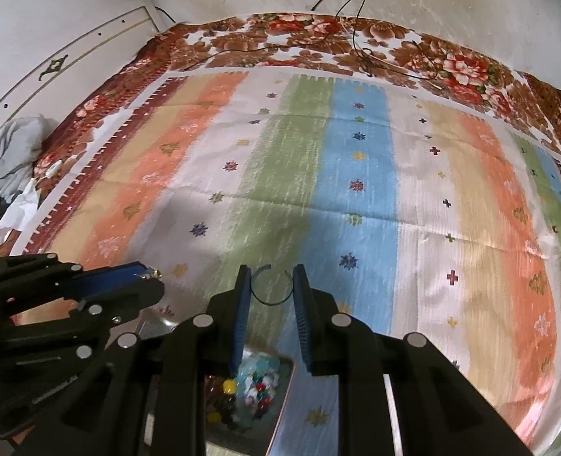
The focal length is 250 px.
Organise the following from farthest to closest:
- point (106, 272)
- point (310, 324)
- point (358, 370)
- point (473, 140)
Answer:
1. point (473, 140)
2. point (106, 272)
3. point (310, 324)
4. point (358, 370)

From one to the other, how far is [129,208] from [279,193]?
23.4 centimetres

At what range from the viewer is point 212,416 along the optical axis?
18.1cm

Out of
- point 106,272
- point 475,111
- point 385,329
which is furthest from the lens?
point 475,111

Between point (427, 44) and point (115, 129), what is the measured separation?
993 mm

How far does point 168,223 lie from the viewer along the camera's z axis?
31.9 cm

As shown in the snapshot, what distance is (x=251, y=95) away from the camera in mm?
489

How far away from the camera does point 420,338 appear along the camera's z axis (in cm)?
6.8

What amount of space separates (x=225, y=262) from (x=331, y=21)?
92.5 centimetres

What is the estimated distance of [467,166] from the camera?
13.75 inches

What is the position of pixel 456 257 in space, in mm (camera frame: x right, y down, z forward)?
(232, 42, 268)

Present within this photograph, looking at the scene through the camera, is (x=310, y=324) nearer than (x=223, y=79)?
Yes

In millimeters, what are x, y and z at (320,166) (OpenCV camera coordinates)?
(61, -92, 362)

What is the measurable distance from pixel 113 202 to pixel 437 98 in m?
0.755

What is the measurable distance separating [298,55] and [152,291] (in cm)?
73.9

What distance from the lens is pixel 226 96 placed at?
19.41 inches

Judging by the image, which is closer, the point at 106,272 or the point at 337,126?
the point at 106,272

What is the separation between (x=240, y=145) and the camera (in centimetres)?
39.8

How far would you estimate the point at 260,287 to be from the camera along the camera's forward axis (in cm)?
27.2

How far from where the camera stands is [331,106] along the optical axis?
1.481 ft

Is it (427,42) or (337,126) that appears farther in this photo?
(427,42)

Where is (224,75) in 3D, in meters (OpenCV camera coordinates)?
(-0.145, -0.397, 0.554)

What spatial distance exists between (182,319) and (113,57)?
1070 mm
